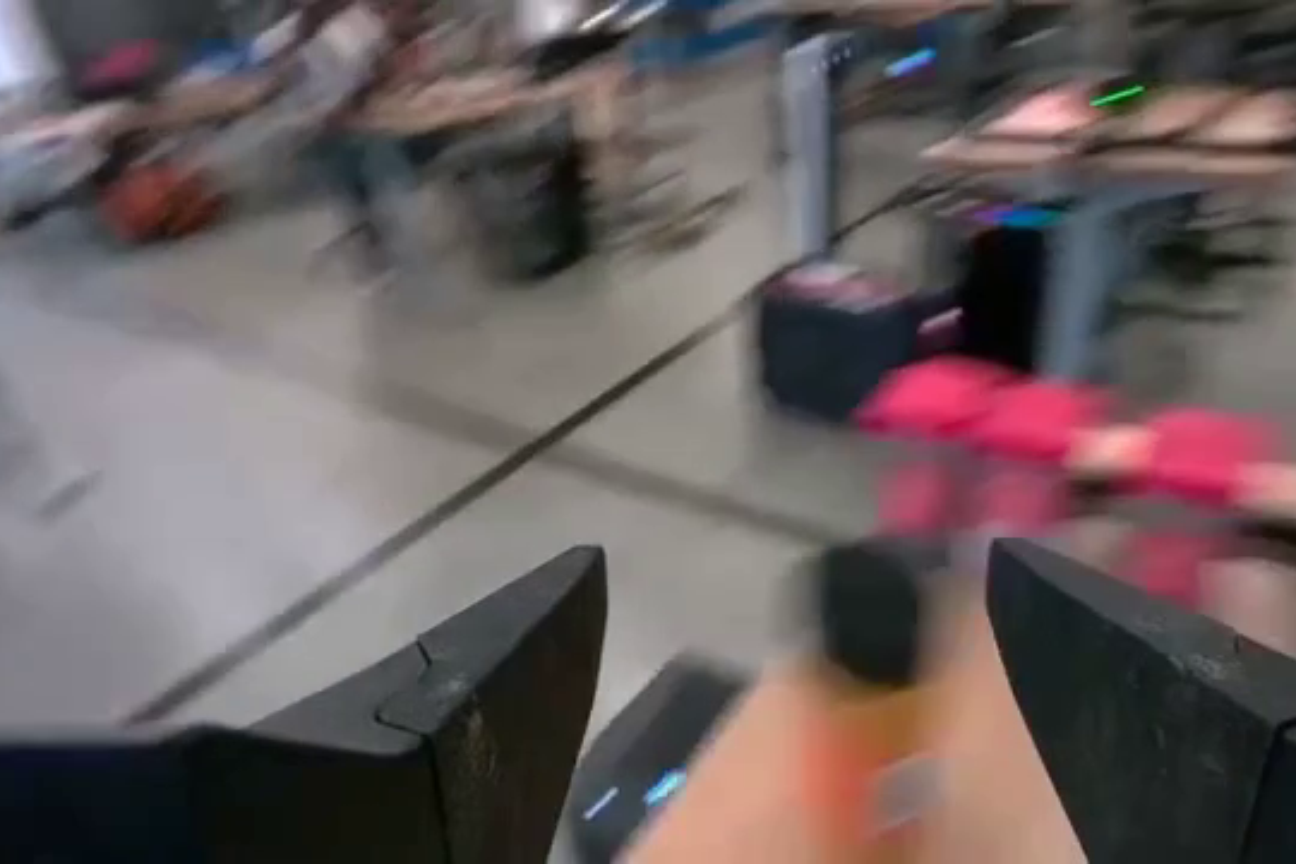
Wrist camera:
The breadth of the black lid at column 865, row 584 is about 0.03m.
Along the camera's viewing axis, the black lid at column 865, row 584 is 0.23m out.
